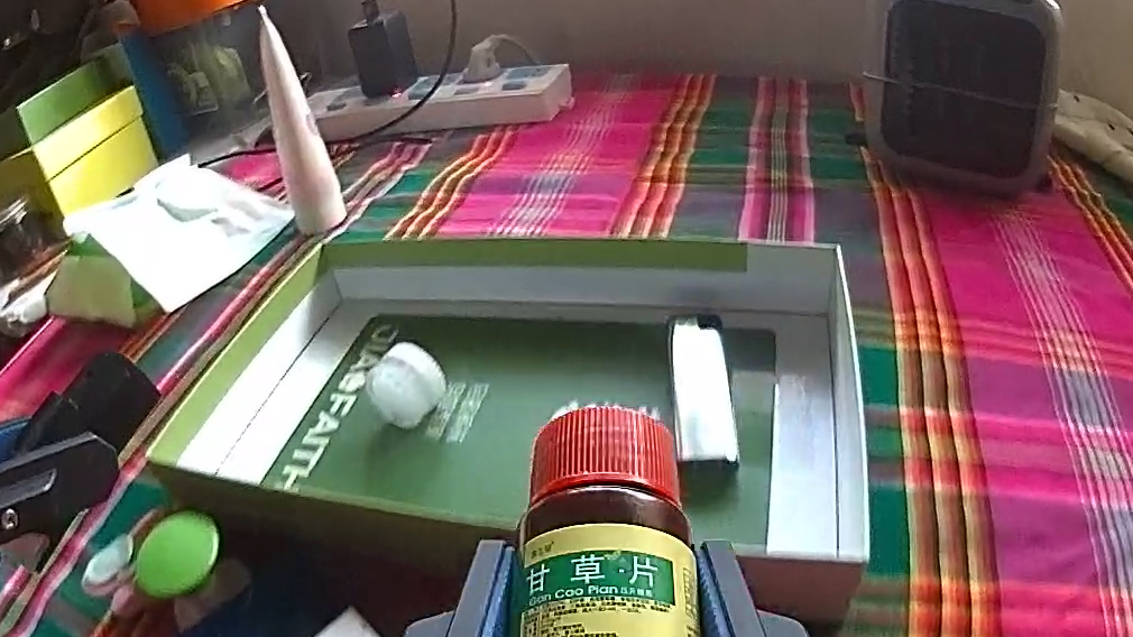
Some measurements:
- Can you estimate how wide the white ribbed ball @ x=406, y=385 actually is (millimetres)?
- 29 millimeters
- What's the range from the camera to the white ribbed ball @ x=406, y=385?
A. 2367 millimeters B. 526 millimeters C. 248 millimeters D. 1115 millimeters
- C
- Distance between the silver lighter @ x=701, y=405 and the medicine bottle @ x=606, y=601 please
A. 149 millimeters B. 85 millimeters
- A
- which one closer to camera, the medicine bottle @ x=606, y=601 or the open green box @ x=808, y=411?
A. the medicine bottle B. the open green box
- A
